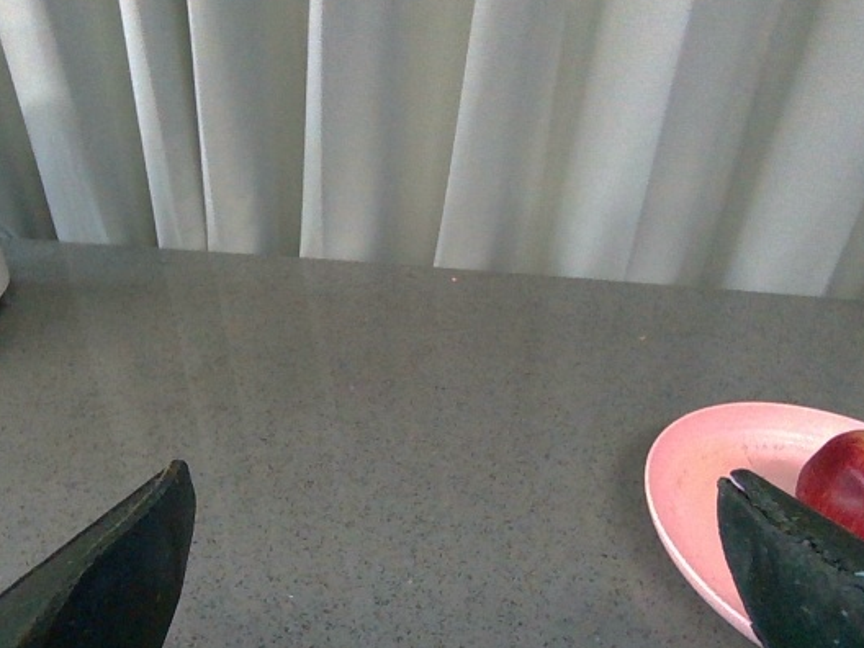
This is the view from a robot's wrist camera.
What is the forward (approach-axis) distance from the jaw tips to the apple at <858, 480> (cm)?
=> 19.6 centimeters.
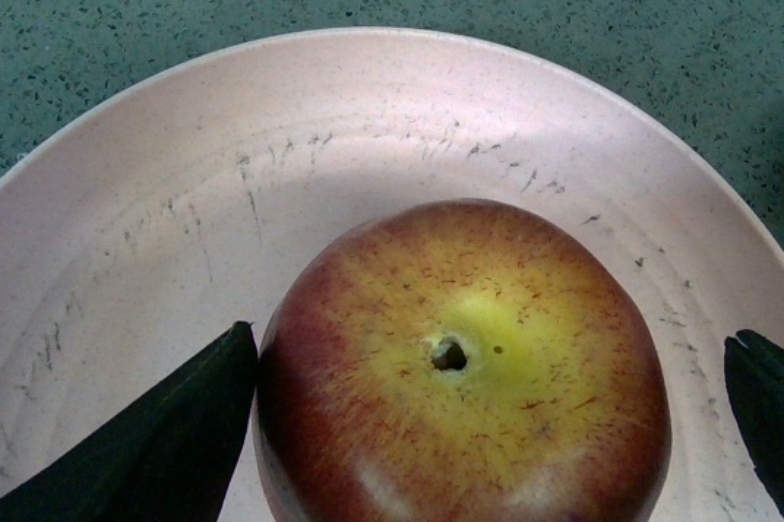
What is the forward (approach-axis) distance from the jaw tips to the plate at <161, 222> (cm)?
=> 6.4 centimeters.
